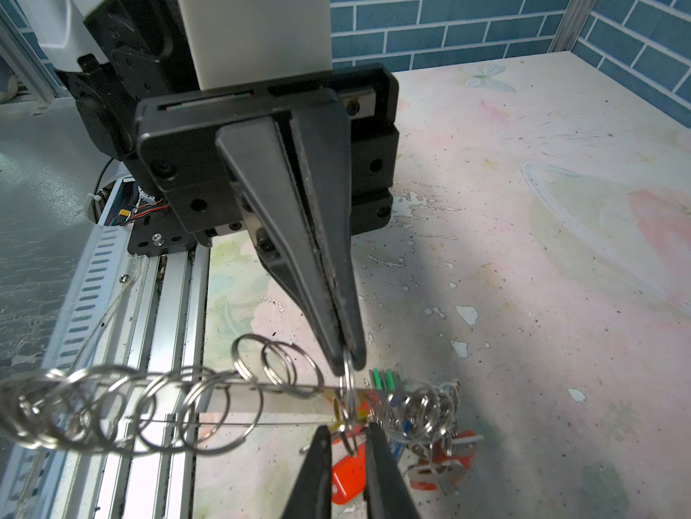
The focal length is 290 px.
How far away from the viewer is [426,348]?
0.847 ft

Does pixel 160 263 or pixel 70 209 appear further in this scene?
pixel 70 209

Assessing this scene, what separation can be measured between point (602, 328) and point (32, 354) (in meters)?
0.519

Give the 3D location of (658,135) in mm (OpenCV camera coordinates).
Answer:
(466, -173, 443)

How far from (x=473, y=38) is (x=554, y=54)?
164 millimetres

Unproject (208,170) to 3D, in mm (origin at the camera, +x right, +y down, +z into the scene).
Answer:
(-46, -28, 100)

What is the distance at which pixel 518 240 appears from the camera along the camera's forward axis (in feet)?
1.080

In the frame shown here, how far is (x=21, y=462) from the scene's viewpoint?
21.1 centimetres

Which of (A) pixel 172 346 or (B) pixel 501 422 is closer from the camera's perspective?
(B) pixel 501 422

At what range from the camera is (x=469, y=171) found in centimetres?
40.0

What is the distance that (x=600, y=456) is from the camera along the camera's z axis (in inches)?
8.29

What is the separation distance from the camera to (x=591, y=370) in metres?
0.246

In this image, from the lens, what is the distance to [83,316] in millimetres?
279

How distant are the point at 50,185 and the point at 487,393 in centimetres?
56.6

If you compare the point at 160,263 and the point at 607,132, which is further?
the point at 607,132

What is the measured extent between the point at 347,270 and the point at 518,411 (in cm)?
22.6

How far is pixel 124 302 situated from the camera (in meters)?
0.288

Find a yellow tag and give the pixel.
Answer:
[342,424]
